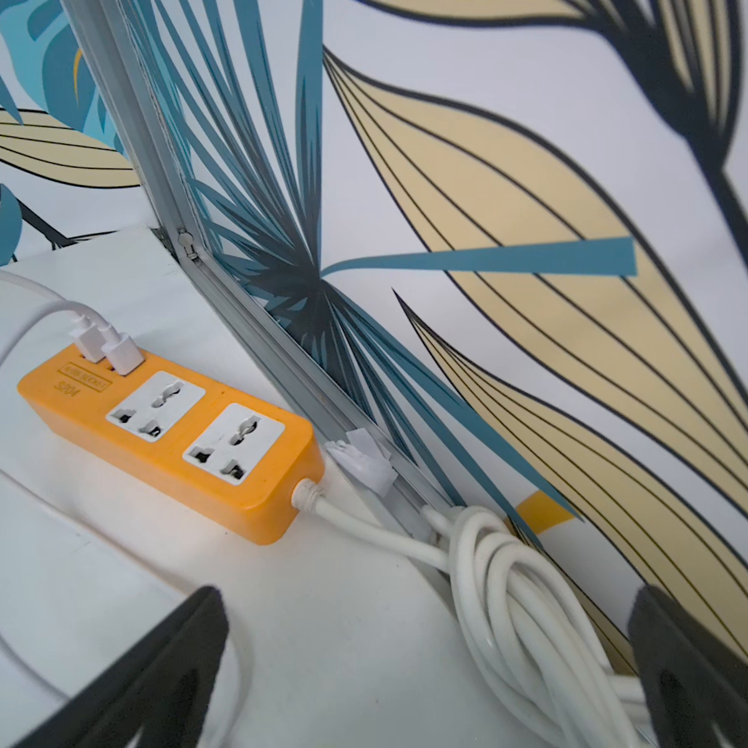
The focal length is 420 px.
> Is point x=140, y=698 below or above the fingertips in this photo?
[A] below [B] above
[A] below
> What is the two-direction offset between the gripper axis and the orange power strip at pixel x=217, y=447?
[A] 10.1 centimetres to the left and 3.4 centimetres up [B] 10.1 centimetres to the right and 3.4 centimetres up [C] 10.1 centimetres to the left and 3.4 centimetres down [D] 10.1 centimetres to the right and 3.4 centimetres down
[C] 10.1 centimetres to the left and 3.4 centimetres down
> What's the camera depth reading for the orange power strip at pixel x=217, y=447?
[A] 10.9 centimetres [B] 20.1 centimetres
[B] 20.1 centimetres
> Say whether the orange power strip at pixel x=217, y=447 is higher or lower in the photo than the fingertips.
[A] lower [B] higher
[B] higher
